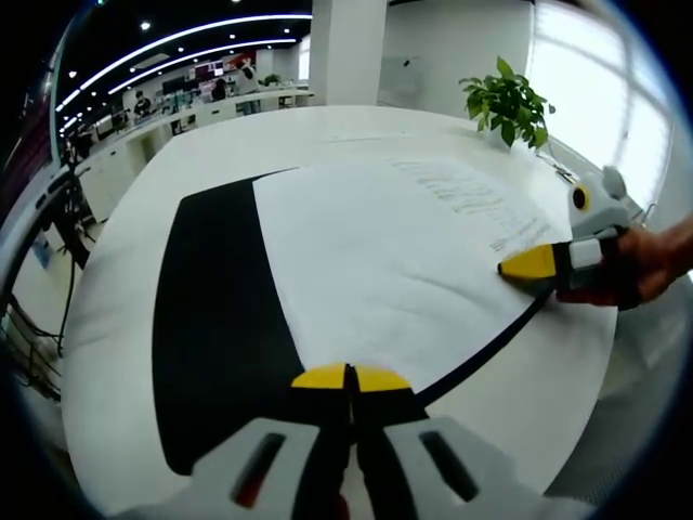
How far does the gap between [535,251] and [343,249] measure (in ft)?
0.53

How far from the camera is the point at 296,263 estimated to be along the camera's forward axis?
6.95 inches

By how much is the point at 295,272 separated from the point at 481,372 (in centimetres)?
15.3

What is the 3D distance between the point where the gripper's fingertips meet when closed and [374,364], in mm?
13

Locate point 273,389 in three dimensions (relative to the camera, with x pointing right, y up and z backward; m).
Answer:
(-0.043, -0.074, -0.110)

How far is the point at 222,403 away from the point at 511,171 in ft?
2.20

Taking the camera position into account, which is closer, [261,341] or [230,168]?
[261,341]

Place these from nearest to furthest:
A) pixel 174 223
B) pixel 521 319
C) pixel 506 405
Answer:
pixel 506 405
pixel 521 319
pixel 174 223

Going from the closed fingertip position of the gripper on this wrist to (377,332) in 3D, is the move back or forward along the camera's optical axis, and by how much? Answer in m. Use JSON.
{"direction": "forward", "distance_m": 0.021}

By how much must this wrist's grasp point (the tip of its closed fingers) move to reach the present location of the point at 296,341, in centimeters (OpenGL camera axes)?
(-3.6, 0.8, -1.6)

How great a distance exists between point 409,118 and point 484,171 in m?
0.53

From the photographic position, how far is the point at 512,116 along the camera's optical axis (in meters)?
0.53

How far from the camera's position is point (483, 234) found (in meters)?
0.21

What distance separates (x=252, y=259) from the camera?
0.18m

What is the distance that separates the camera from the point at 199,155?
391mm

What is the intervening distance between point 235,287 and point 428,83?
3275 millimetres

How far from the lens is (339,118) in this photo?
2.059 feet

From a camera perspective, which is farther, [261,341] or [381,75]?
[381,75]

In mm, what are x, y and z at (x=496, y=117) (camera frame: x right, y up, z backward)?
(530, 513, -574)

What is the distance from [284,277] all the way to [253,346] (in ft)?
0.19

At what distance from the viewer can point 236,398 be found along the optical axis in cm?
10.2

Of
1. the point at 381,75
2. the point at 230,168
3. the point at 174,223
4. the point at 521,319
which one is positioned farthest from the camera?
the point at 381,75

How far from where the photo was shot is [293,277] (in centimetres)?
16.7

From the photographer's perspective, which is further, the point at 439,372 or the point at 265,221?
the point at 265,221

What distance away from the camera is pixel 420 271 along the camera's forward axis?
173 mm

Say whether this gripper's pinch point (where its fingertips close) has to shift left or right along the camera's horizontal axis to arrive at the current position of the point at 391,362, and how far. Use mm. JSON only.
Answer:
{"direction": "right", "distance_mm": 21}

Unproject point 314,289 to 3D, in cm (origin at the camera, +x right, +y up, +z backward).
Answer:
(-2.5, -2.1, -15.9)
